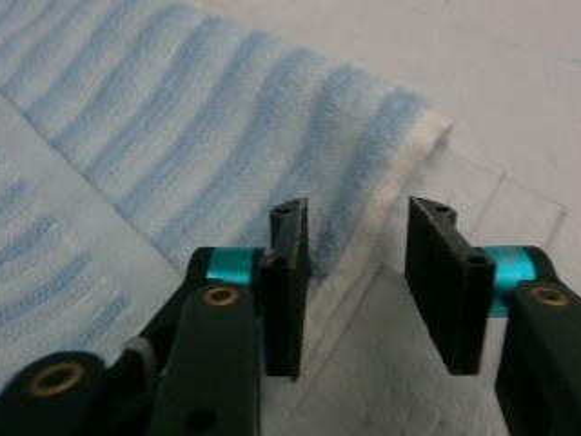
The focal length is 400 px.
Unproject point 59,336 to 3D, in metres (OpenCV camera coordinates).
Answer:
(-0.063, 0.032, 0.112)

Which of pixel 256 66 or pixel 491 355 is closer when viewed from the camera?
pixel 491 355

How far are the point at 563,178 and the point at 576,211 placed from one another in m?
0.012

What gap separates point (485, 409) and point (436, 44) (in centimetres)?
12.8

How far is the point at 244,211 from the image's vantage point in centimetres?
10.2

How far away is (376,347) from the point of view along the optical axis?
0.101 m

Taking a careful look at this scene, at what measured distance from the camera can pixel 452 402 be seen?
0.304ft

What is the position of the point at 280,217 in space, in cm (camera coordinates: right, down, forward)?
(-0.2, 0.0, 8.4)

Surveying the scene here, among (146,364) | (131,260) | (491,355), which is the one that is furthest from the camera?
(131,260)

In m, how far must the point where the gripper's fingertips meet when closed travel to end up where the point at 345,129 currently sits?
0.032

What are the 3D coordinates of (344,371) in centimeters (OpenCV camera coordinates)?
(1.4, 3.9, 9.9)

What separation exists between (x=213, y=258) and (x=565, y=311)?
0.061 m

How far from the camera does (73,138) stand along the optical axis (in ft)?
0.486

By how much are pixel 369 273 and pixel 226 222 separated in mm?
42

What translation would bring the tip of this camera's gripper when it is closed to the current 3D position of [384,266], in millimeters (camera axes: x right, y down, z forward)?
(10, 7, -1)

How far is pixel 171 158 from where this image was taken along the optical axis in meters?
0.119

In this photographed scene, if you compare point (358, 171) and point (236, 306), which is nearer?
point (236, 306)

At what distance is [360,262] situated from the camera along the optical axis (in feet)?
0.343

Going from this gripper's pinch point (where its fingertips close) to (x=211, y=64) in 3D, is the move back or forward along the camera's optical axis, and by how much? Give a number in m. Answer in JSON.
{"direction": "forward", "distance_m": 0.027}

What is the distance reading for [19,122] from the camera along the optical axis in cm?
15.5

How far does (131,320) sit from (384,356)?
6.6 centimetres

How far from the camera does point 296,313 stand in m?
0.073

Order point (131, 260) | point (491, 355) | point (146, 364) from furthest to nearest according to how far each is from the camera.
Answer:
1. point (131, 260)
2. point (491, 355)
3. point (146, 364)

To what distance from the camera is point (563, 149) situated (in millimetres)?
122

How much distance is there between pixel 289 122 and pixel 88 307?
7.9cm

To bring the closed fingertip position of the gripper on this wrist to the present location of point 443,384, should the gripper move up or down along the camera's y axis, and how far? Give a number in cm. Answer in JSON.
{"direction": "down", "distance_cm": 3.5}
